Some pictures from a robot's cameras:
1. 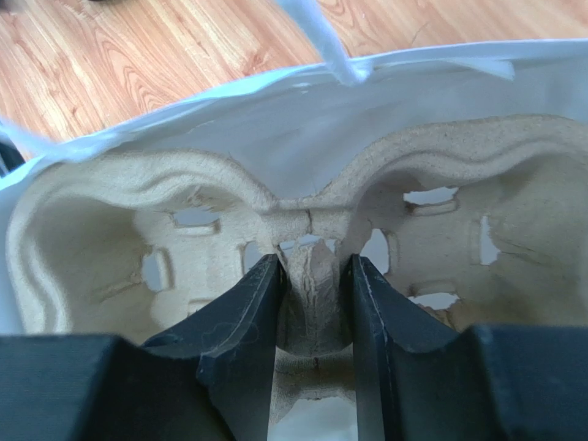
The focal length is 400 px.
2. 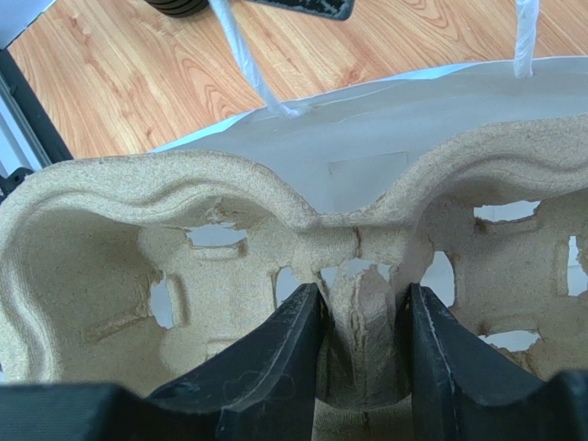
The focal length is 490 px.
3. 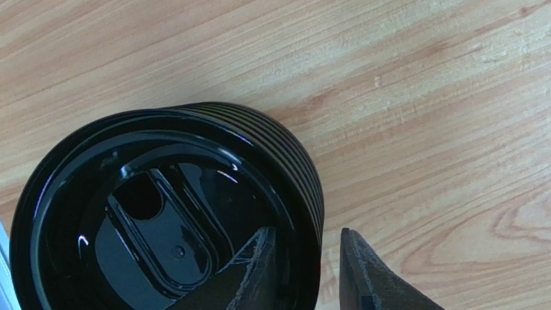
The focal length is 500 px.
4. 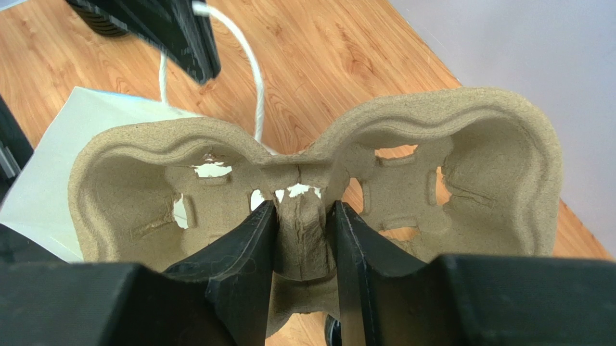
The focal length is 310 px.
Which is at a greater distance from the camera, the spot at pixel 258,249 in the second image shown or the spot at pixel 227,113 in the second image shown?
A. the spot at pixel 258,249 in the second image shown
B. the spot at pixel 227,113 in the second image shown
B
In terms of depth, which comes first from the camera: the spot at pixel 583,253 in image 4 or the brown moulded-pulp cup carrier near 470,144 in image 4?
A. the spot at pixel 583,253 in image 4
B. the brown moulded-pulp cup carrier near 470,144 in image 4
B
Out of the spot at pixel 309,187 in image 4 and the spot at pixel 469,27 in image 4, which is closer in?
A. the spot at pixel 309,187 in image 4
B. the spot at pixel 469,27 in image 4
A
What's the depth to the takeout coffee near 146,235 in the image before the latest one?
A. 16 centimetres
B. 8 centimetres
A
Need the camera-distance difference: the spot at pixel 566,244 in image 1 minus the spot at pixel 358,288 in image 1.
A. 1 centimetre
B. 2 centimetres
B
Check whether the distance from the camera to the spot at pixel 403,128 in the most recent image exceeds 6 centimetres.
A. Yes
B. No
A
